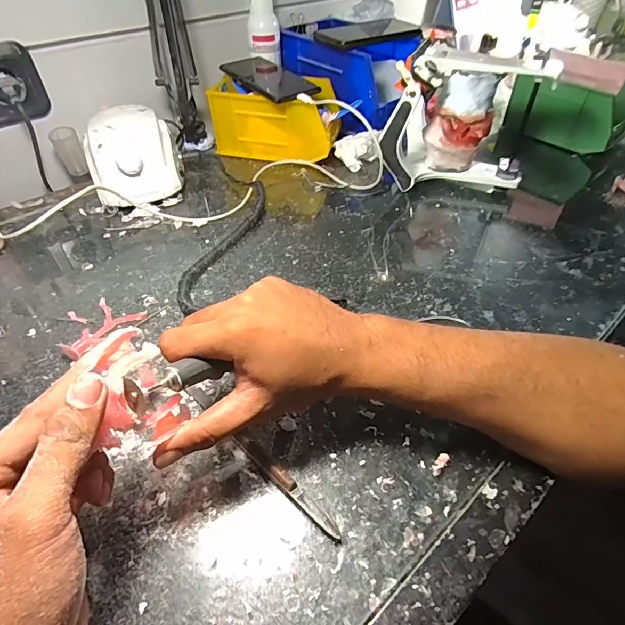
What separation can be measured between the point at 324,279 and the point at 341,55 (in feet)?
1.270

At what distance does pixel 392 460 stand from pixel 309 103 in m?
0.455

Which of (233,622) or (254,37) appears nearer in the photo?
(233,622)

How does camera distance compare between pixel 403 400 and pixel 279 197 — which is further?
pixel 279 197

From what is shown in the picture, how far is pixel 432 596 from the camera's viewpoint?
239 millimetres

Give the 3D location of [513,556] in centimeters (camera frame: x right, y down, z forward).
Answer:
(48.5, 58.7, 98.3)

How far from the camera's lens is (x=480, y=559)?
0.252 meters

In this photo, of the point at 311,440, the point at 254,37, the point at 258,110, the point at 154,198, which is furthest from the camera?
the point at 254,37

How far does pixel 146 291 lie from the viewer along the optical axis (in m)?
0.426

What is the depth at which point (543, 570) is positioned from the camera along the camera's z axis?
3.120 feet

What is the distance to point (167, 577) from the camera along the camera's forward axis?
0.246 metres

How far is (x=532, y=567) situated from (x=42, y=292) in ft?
3.738

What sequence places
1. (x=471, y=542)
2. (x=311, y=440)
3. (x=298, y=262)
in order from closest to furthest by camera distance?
(x=471, y=542) < (x=311, y=440) < (x=298, y=262)

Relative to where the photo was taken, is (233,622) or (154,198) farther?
(154,198)

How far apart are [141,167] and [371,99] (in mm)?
341

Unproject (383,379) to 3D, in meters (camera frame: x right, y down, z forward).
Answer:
(0.045, 0.043, 0.266)

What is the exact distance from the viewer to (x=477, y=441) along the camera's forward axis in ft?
1.013

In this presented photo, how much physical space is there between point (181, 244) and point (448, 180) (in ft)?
1.188

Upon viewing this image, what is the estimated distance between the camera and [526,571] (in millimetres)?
962

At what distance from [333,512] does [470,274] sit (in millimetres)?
289

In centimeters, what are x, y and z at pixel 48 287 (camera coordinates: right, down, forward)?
(-26.4, -2.5, 42.6)

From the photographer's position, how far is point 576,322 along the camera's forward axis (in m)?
0.393

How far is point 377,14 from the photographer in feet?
2.360
